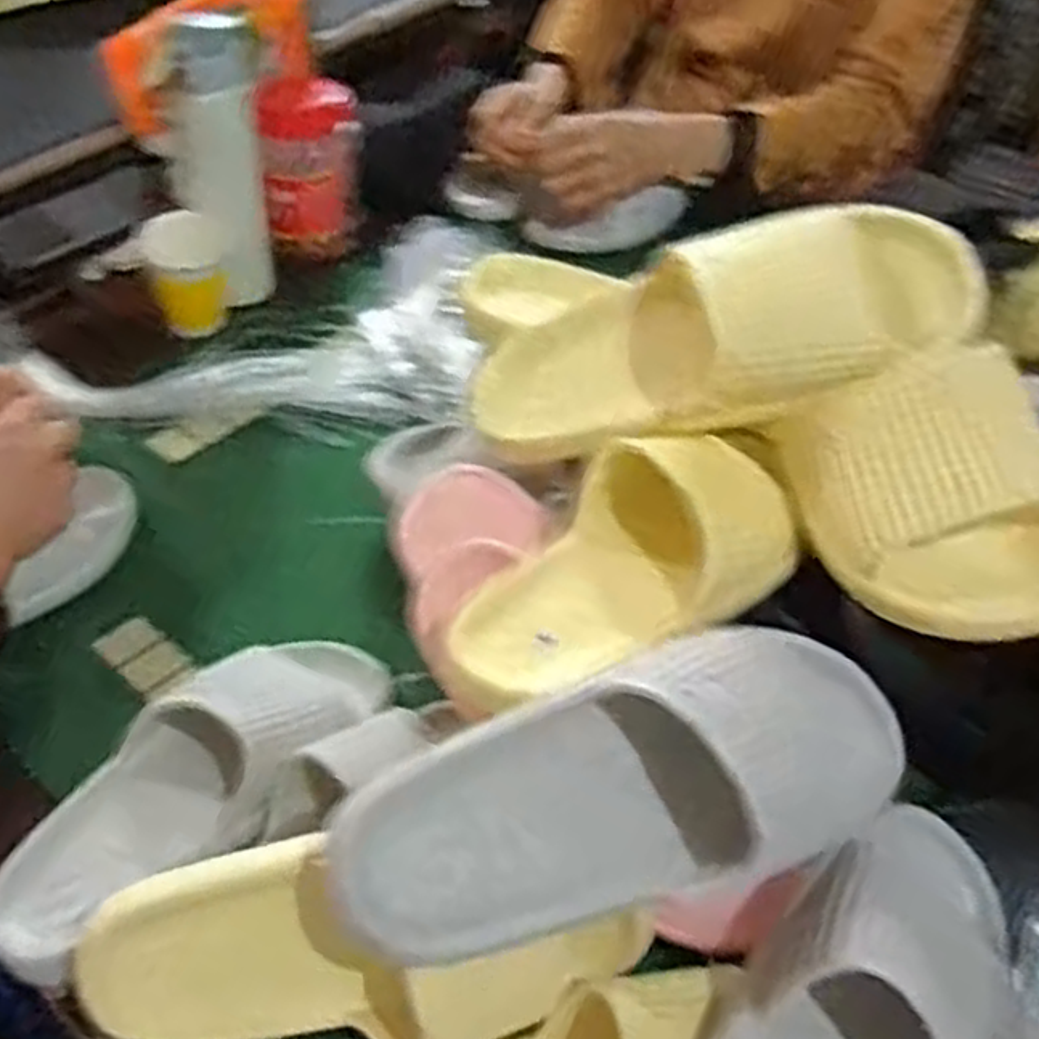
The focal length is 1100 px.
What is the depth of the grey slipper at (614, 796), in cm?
48.4
